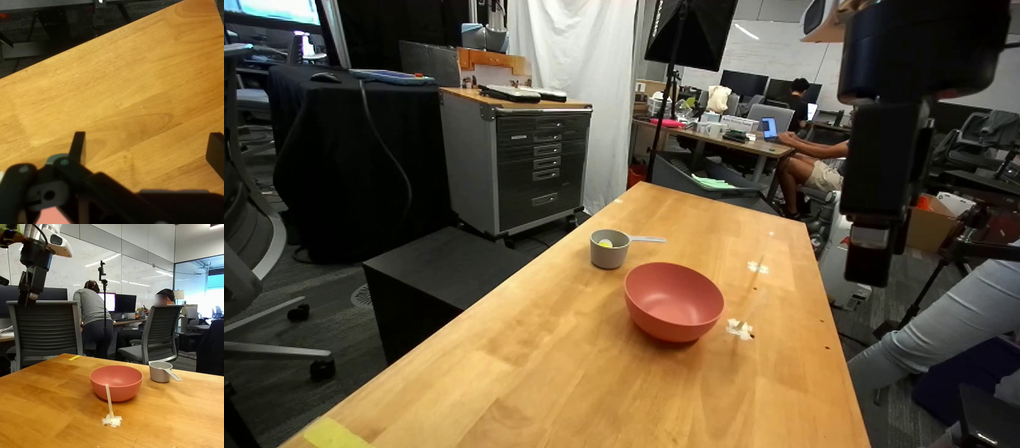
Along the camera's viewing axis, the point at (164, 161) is 45.9 centimeters out.
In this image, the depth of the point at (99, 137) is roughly 44.2 centimeters.
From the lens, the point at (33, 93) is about 42.3 centimeters away.
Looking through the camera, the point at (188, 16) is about 44.7 centimeters away.
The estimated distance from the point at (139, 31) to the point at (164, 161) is 25.9 centimeters.
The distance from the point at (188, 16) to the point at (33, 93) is 33.0 centimeters.
